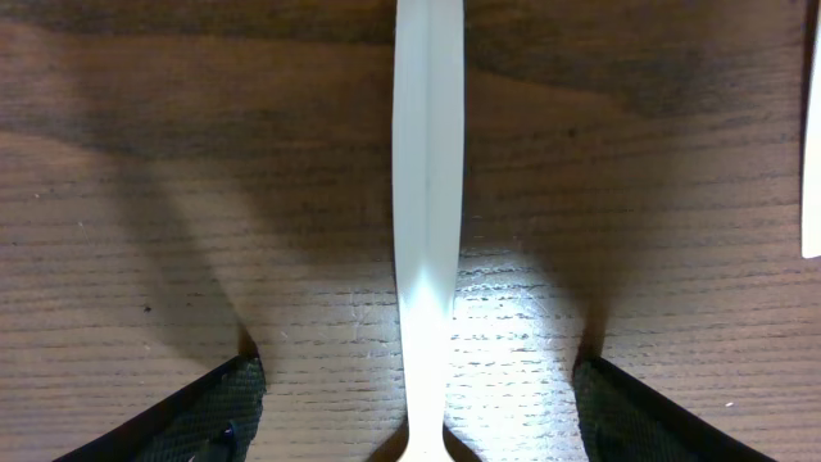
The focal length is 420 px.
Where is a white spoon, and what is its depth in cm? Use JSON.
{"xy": [429, 64], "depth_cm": 6.6}
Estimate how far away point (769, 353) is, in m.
0.09
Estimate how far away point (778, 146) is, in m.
0.07
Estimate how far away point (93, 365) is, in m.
0.10
